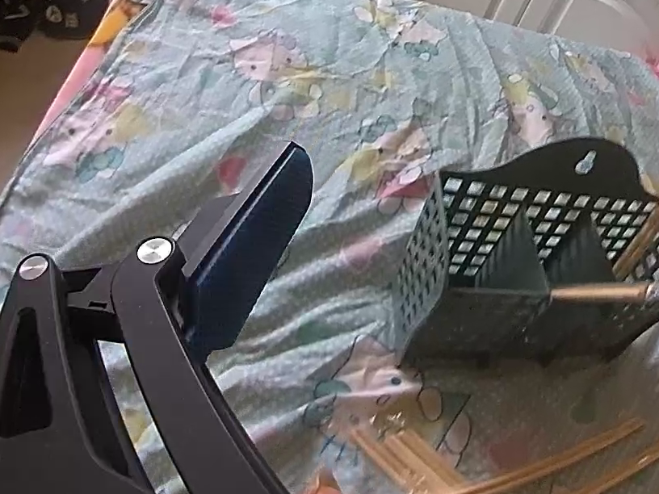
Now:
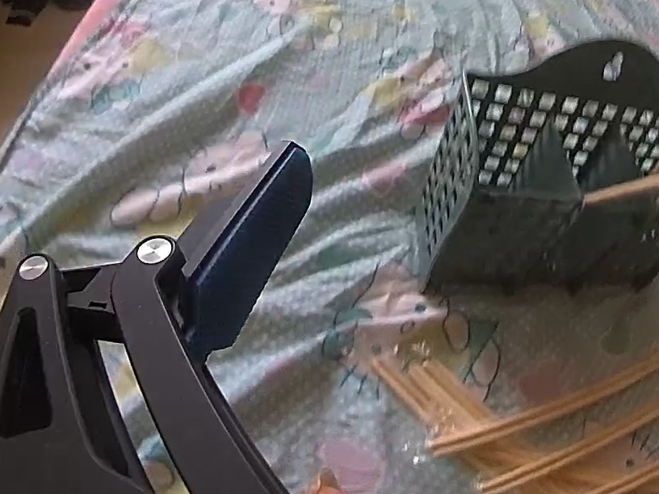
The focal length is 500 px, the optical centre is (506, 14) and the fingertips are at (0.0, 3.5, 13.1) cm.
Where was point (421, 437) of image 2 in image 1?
out of view
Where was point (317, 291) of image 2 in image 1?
[298, 365]
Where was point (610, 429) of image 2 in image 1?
[577, 493]
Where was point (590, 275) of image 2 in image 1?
[561, 349]
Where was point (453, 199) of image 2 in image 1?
[426, 290]
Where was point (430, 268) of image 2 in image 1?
[406, 346]
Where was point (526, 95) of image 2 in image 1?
[498, 189]
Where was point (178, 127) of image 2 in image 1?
[160, 201]
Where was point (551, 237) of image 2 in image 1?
[521, 323]
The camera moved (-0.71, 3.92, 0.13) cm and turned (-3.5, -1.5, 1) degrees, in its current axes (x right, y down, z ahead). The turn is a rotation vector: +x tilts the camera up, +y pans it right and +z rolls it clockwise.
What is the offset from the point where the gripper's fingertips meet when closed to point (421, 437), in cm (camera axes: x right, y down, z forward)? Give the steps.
Same point in image 1: out of view, so can't triangulate
Estimated depth ≈ 18.4 cm
Right of the camera ≈ -4.4 cm
Down from the camera ≈ 21.8 cm
From the fingertips = (right, down, depth) − fingertips = (-4.4, 21.8, 18.4) − (0.0, 3.5, 13.1) = (-4.4, 18.3, 5.3) cm
Between the fingers? no
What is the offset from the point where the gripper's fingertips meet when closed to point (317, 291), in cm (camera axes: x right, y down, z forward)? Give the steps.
Same point in image 1: (298, 365)
Lens distortion: too large to triangulate
Estimated depth ≈ 23.5 cm
Right of the camera ≈ -10.6 cm
Down from the camera ≈ 15.7 cm
From the fingertips = (right, down, depth) − fingertips = (-10.6, 15.7, 23.5) − (0.0, 3.5, 13.1) = (-10.6, 12.2, 10.4) cm
Between the fingers? no
